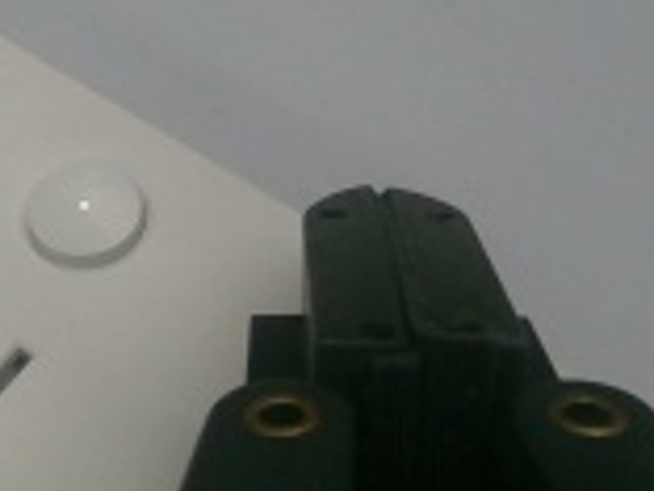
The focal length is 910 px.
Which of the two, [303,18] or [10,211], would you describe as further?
[303,18]

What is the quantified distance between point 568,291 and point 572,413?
0.09 m

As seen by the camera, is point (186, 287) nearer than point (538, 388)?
No

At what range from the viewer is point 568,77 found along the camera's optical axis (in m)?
0.18

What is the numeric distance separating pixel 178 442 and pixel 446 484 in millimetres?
34

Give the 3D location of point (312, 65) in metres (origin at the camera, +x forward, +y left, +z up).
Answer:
(0.176, 0.003, 0.035)

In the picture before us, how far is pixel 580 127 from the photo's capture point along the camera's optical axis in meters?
0.18

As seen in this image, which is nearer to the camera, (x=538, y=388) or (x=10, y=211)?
(x=538, y=388)

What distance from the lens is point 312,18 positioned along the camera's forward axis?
0.602ft

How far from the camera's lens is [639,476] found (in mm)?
65

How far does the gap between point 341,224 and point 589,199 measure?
0.09 m

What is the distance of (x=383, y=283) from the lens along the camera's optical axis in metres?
0.09

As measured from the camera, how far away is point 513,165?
0.17 m

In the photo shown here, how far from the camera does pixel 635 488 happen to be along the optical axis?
0.06m

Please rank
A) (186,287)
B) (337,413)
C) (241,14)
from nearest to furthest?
(337,413)
(186,287)
(241,14)

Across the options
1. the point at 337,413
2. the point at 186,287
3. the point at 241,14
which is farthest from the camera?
the point at 241,14

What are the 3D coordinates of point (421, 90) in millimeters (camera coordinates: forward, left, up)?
(177, -18, 30)

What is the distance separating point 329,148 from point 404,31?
0.119 feet

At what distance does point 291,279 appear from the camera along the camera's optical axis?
4.14 inches

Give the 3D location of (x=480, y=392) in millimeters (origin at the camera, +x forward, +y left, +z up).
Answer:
(77, -13, -12)

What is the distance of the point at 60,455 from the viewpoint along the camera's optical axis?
9.7 centimetres

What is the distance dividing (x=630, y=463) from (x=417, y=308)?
0.02m
